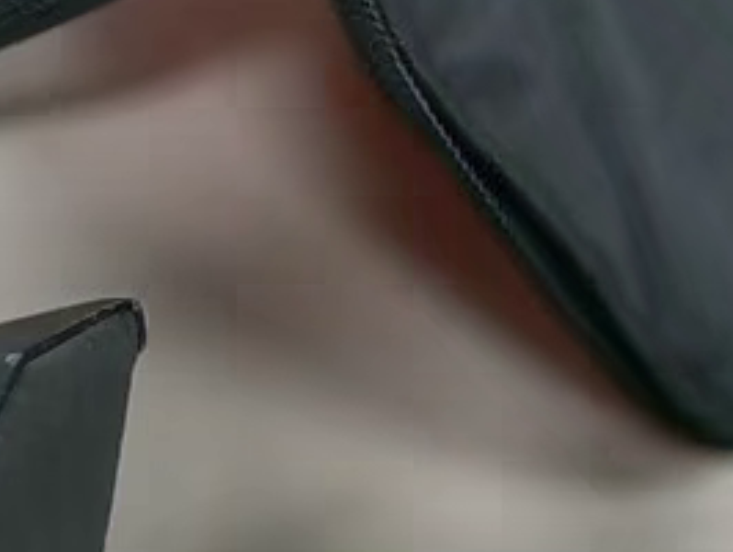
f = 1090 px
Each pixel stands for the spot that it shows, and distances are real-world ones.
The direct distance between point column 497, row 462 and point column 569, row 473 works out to 1.0 centimetres.
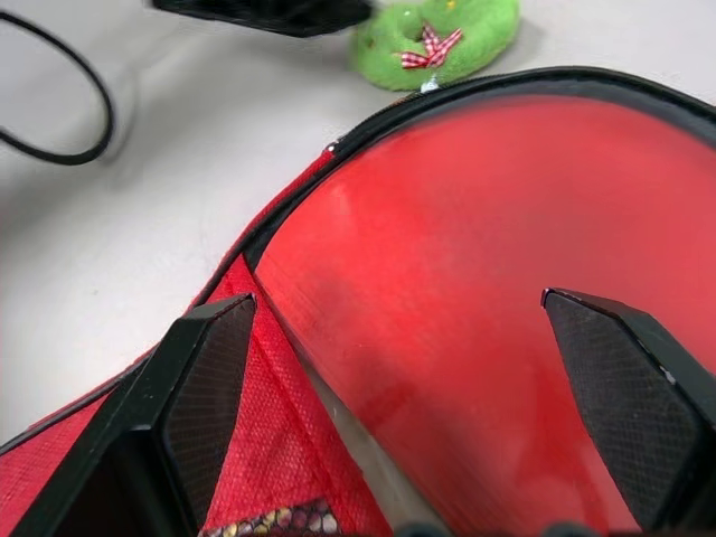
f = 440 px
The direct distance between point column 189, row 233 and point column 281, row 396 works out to 10.3 centimetres.
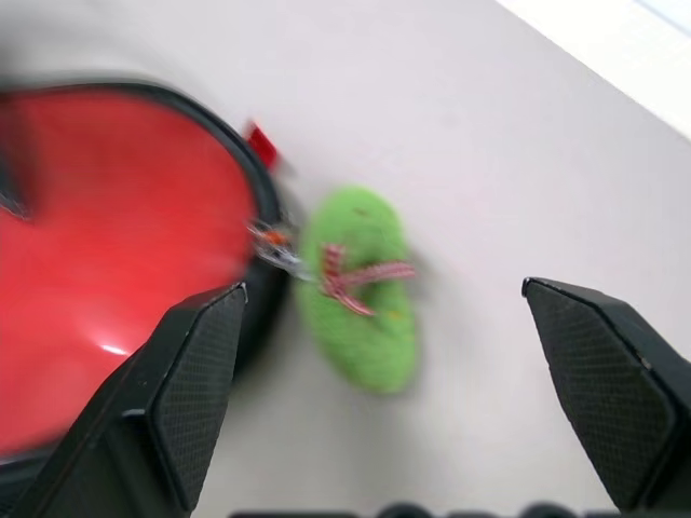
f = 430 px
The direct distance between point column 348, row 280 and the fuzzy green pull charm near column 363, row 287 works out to 0.8 centimetres.
